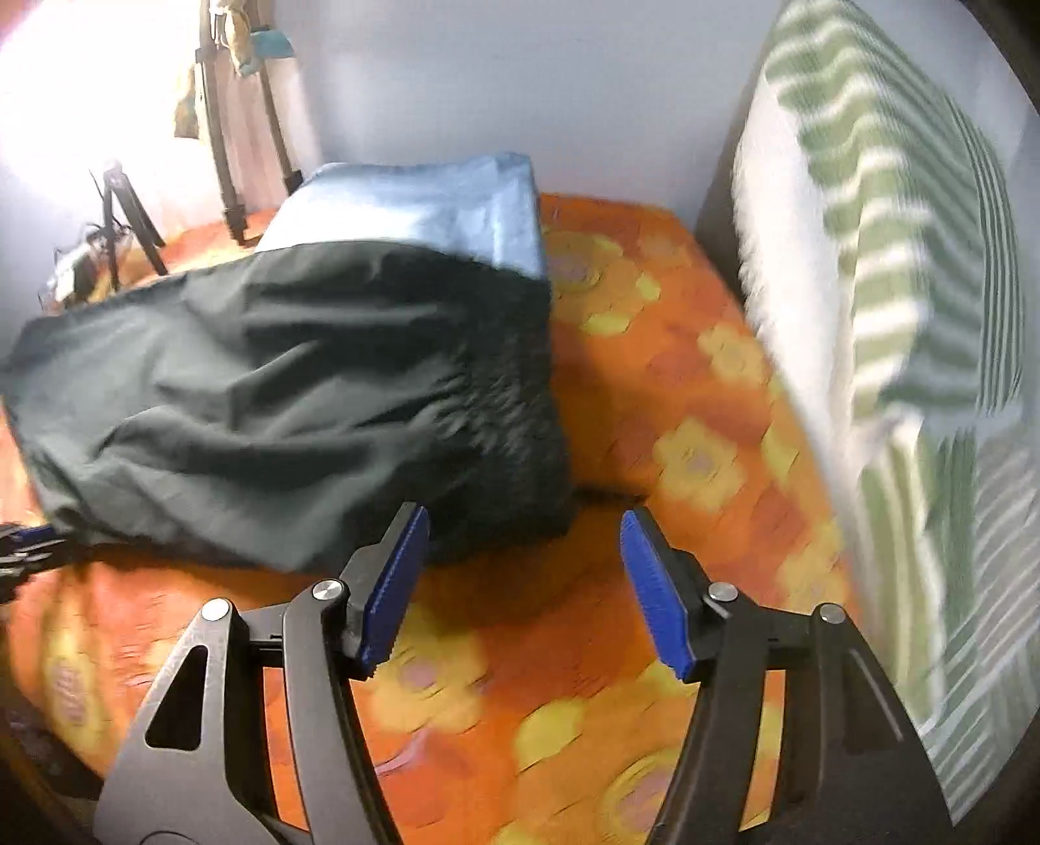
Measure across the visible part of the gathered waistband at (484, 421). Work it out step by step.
True size ≈ 5.9 cm
Opposite edges: (442, 421), (559, 421)
Size in the image = 559 - 442 = 117 px
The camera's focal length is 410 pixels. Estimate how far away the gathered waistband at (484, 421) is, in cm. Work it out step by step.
Depth = focal length · true size / size in the image = 410 · 5.9 / 117 = 20.7 cm
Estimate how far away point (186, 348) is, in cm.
25.3
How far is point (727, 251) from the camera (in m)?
0.406
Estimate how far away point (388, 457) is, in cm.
18.1
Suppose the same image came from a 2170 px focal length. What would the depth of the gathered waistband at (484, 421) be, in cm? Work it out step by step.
Depth = focal length · true size / size in the image = 2170 · 5.9 / 117 = 109.4 cm
